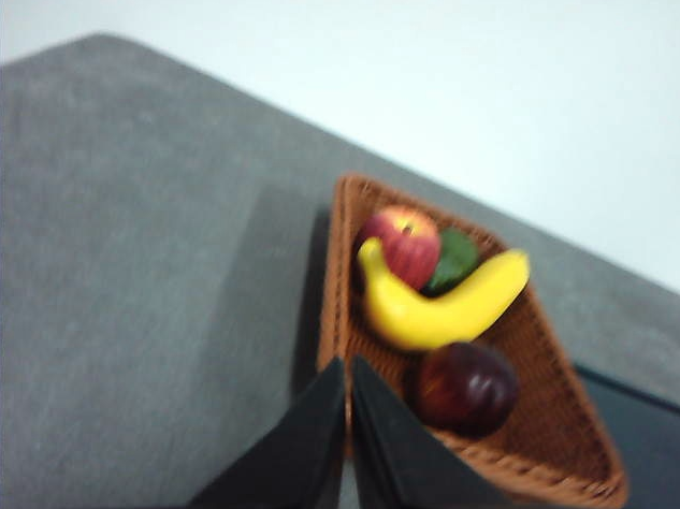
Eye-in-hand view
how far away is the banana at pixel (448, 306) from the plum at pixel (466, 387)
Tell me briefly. Somewhere around 79 mm.
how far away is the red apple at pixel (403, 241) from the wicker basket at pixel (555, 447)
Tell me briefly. Somewhere around 173 mm.
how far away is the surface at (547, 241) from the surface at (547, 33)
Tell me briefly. Somewhere around 307 mm.
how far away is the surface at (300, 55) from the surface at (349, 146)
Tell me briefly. Somewhere around 142 mm.
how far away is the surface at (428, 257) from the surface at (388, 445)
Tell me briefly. Somewhere around 305 mm.
